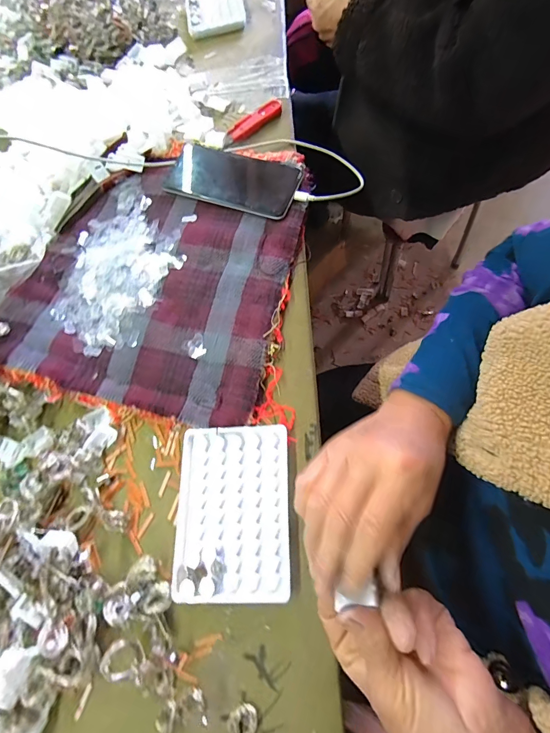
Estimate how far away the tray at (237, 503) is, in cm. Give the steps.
Edge pixels: (231, 427), (231, 605)
Actual size ≈ 15.0 cm
Size in pixels = 605 - 427 = 178 px
Focal length ≈ 370 px
Distance from the camera = focal length × actual size / size in pixels = 370 × 15.0 / 178 = 31.2 cm
